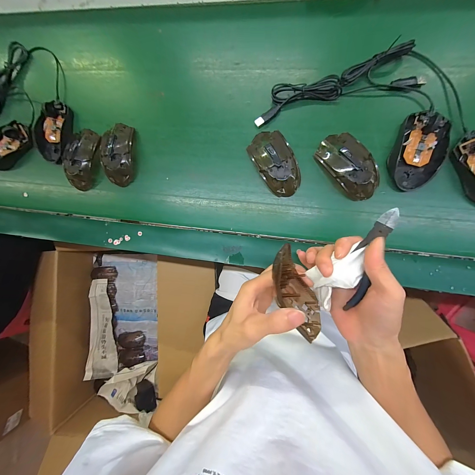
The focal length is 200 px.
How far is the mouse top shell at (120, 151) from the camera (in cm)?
36.0
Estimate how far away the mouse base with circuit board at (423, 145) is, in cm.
29.4
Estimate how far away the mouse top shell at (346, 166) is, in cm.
30.7
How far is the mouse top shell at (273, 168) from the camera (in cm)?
32.3
